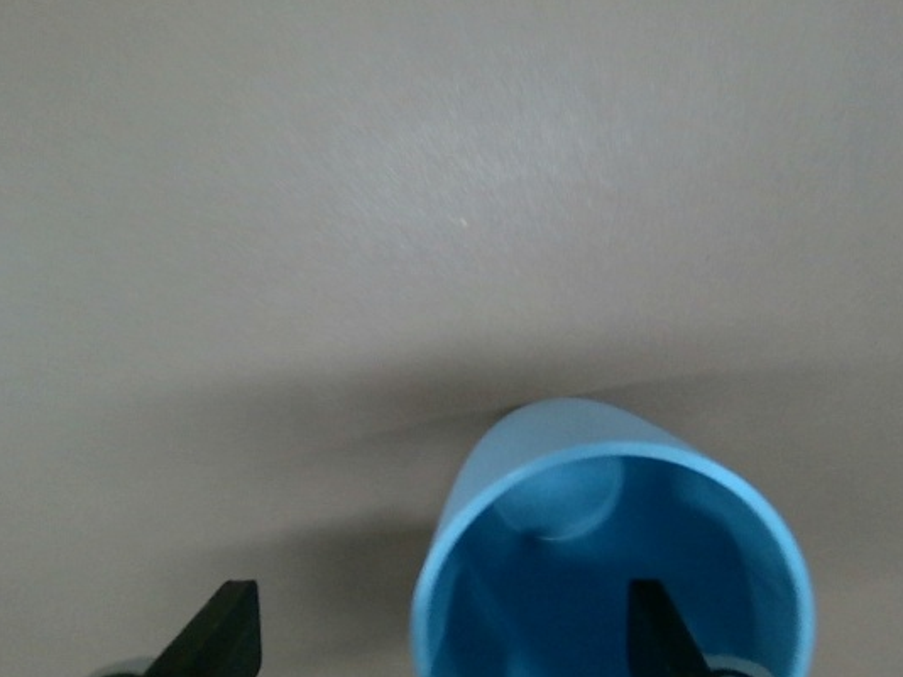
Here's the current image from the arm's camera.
Q1. Is the cup seen at (612, 588) to the gripper's left or to its right?
A1. That's right.

